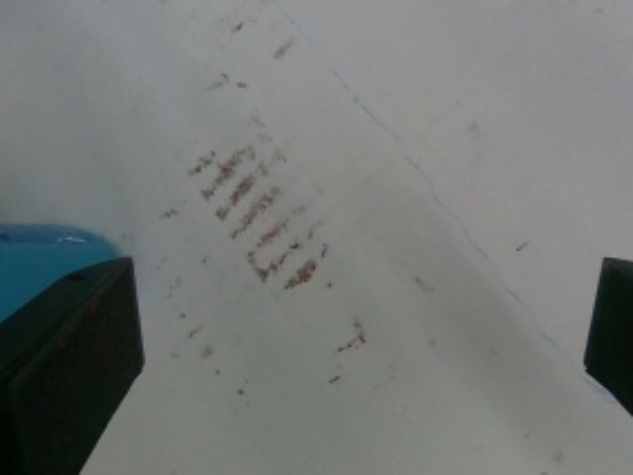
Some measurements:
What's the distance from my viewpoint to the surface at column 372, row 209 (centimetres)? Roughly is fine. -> I'd estimate 19 centimetres.
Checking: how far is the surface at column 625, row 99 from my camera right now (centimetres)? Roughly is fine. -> Approximately 17 centimetres.
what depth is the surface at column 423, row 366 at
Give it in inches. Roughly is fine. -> I'd estimate 7 inches.
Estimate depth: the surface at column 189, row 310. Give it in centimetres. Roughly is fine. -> I'd say 21 centimetres.
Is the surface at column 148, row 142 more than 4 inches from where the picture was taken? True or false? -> True
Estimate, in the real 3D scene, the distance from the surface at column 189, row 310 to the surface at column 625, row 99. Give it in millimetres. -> About 189 millimetres apart.
